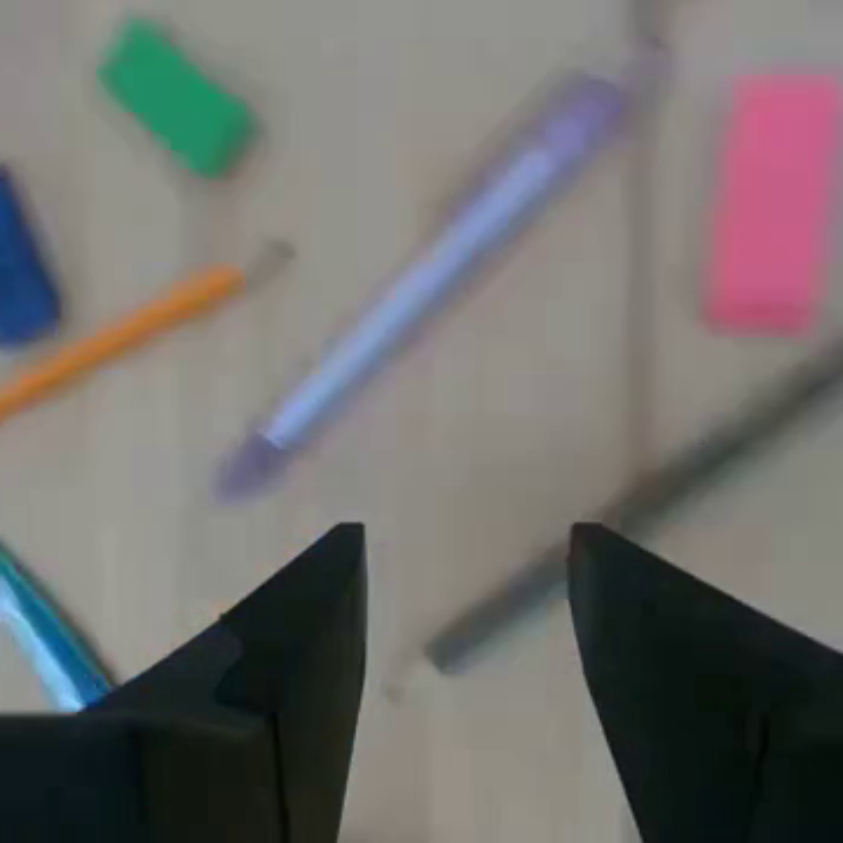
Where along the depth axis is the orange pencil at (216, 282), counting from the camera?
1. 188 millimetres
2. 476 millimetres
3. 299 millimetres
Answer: 1. 188 millimetres
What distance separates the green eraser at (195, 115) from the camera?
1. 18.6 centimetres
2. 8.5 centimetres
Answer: 1. 18.6 centimetres
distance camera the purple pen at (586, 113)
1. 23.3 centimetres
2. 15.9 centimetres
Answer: 2. 15.9 centimetres
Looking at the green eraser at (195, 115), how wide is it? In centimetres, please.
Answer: 1.9 centimetres
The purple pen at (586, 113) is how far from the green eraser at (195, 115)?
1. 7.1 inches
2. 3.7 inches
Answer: 2. 3.7 inches
